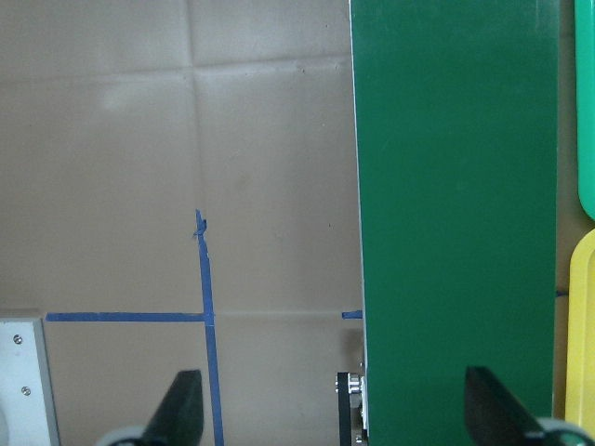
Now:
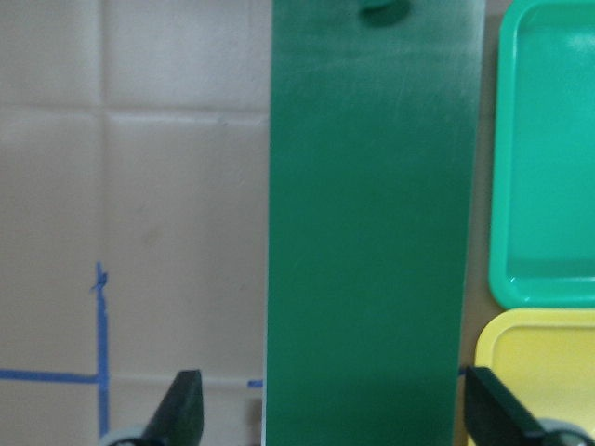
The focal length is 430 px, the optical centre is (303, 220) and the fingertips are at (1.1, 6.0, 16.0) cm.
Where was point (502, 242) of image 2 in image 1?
[590, 155]
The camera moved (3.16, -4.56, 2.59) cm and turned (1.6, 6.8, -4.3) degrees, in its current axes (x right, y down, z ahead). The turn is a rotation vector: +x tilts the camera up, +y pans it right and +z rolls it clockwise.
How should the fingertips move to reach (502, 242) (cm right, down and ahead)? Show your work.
Same point in image 1: (590, 155)
Lens distortion: small
Without the rotation = (590, 155) rotated by (-1.6, -6.8, 4.3) degrees = (524, 190)
Parallax in y = 190 - 242 = -52 px
Pixels from centre = 190 - 220 = -30 px
Depth = (focal length * move down - pixels from centre * move ahead) / parallax = (430 * (-4.56) - (-30) * 2.59) / (-52) = (-1960.8 - (-77.7)) / (-52) = -1883.1 / (-52) = 36.2 cm
Right of the camera = (x - centre x) * depth / focal length = (502 - 303) * 36.2 / 430 = 16.8 cm
Down from the camera = (y - centre y) * depth / focal length = (242 - 220) * 36.2 / 430 = 1.9 cm
From the fingertips = (right, down, depth) - fingertips = (16.8, 1.9, 36.2) - (1.1, 6.0, 16.0) = (15.7, -4.1, 20.2) cm
Between the fingers? no
